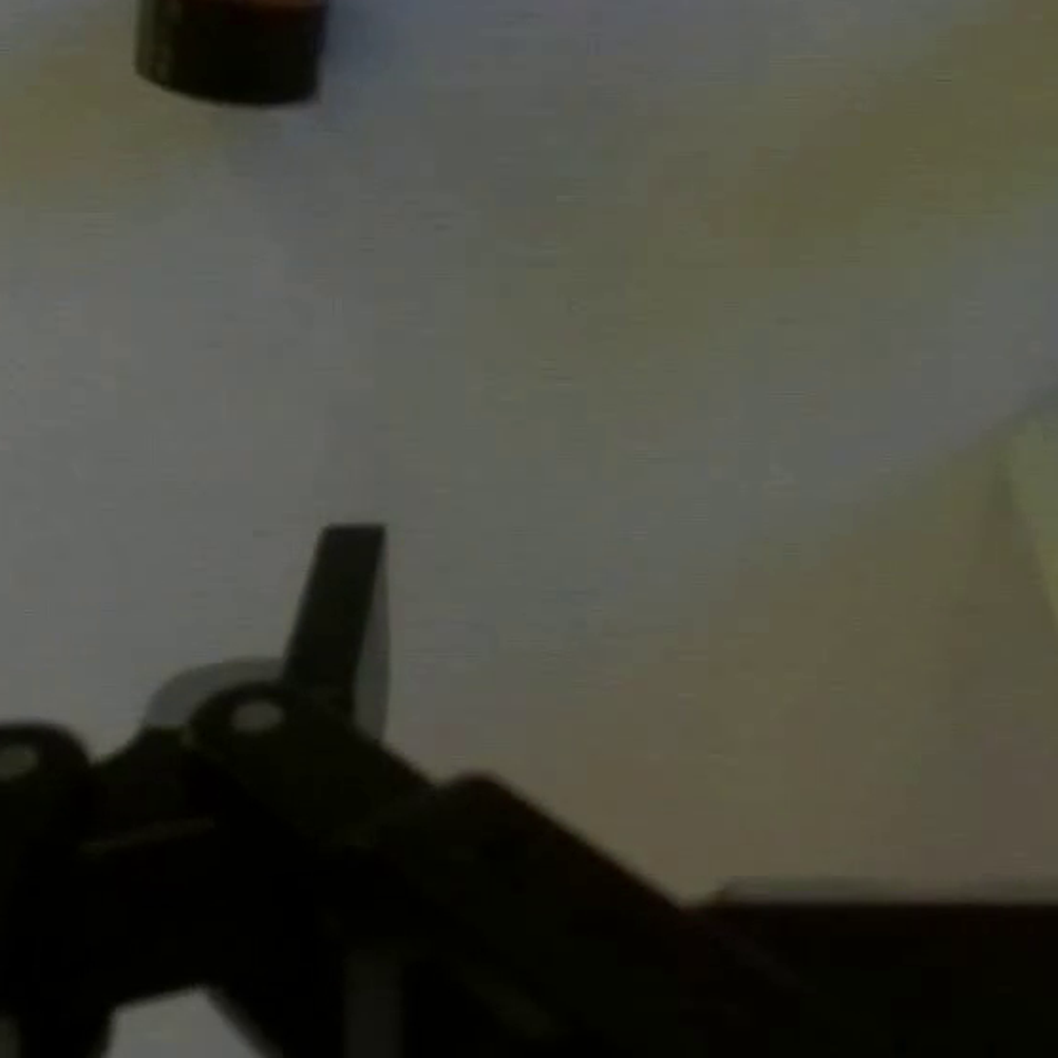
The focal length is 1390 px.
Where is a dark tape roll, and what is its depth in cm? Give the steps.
Location: (230, 48)
Endpoints: (139, 19), (324, 39)
Size in pixels = √((324 - 139)² + (39 - 19)²) = 186 px
Actual size ≈ 4.6 cm
Distance = focal length · actual size / size in pixels = 1390 · 4.6 / 186 = 34.4 cm
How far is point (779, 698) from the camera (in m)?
0.467
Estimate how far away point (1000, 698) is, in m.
0.456
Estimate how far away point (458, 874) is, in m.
0.089
